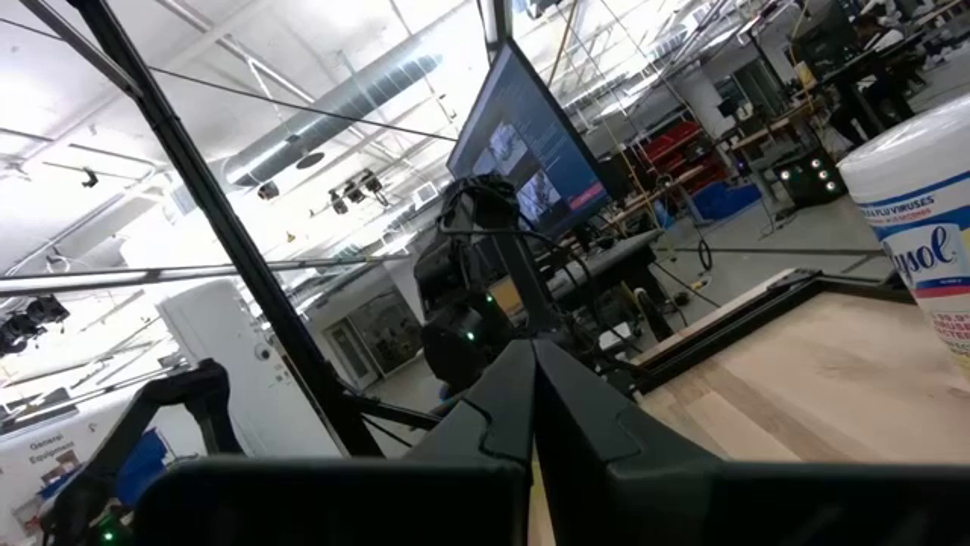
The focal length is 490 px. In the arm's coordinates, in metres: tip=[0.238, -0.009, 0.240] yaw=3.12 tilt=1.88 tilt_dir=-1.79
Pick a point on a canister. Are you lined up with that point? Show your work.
Canister: at (925, 213)
Where the gripper would land if lowered vertically: below the picture
Gap right in the picture ≈ 0.270 m
Gap up in the picture ≈ 0.210 m
Picture right, in the arm's axes = (cos(yaw), sin(yaw)) = (cos(3.12), sin(3.12)) = (-1.000, 0.022)
Picture up, in the arm's axes = (-sin(yaw), cos(yaw)) = (-0.022, -1.000)
Move = gap right × picture right + gap up × picture up = 0.270 × (-1.000, 0.022) + 0.210 × (-0.022, -1.000) = (-0.275, -0.204) m
Goal = tip + move = (0.238, -0.009) + (-0.275, -0.204) = (-0.037, -0.213) m
Distance to move = √((-0.275)² + (-0.204)²) = 0.342 m
Lined up (within 0.02 m)? 0.342 ≥ 0.02, so no
